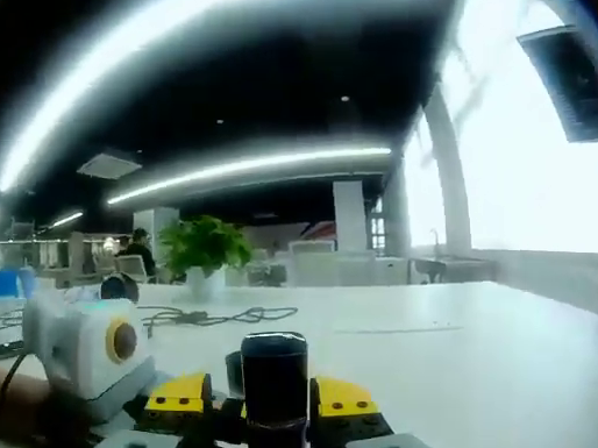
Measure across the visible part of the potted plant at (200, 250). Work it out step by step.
True size ≈ 27.0 cm
Edges: (176, 275), (228, 223)
Size in pixels = √((228 - 176)² + (275 - 223)²) = 74 px
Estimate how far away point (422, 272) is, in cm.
203.8
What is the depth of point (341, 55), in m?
1.714
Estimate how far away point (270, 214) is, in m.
5.290
